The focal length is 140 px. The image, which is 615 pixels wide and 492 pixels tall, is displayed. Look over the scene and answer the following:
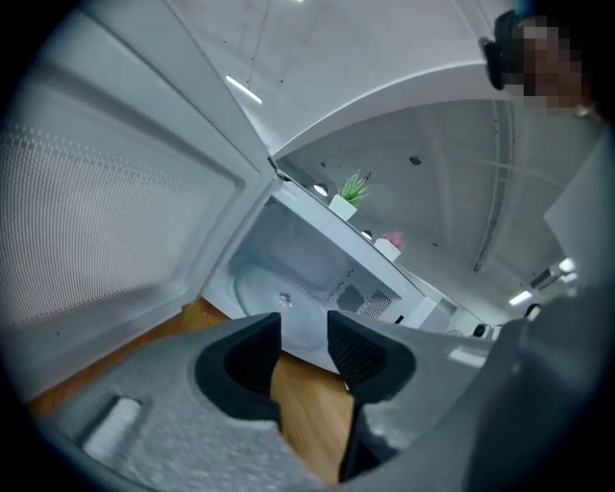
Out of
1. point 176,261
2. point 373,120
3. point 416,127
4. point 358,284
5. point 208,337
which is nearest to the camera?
point 208,337

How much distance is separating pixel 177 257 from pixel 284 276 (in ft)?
1.21

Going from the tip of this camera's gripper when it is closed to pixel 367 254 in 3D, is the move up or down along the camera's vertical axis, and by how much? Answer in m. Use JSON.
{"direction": "up", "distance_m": 0.036}

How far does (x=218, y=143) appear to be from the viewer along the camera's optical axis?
77 millimetres

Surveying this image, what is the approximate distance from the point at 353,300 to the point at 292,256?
0.24m

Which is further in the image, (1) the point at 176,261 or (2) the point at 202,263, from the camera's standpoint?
(2) the point at 202,263

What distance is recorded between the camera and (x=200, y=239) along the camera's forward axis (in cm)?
13.4

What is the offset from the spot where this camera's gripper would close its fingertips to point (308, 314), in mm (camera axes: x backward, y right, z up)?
(-235, -2, -130)

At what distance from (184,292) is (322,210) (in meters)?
0.21

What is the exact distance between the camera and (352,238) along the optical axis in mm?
200

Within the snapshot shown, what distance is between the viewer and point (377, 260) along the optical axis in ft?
0.68

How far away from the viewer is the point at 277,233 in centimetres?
45.6

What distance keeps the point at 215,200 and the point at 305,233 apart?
35.3 centimetres

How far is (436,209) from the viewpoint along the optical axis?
8.614 feet

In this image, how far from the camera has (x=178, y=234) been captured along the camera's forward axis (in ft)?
0.34

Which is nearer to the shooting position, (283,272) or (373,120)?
(283,272)

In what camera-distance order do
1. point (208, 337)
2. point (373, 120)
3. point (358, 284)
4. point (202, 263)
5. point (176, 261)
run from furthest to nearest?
point (373, 120), point (358, 284), point (202, 263), point (176, 261), point (208, 337)

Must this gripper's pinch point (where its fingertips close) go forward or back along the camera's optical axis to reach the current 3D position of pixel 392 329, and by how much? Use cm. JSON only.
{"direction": "back", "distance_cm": 5.3}

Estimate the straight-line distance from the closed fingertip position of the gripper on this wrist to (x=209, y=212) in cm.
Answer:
13.1

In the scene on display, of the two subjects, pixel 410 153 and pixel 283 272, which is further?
pixel 410 153

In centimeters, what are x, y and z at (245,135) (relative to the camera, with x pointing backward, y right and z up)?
(-8.8, -4.5, 8.0)

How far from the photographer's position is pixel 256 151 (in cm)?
11.1

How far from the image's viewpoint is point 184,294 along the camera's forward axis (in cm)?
15.3

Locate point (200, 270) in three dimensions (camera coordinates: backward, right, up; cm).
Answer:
(-16.0, -13.6, -3.6)

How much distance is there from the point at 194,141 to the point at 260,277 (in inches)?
13.00

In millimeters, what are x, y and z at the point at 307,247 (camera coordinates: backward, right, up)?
(-476, 5, -15)

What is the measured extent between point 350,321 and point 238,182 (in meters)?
0.15
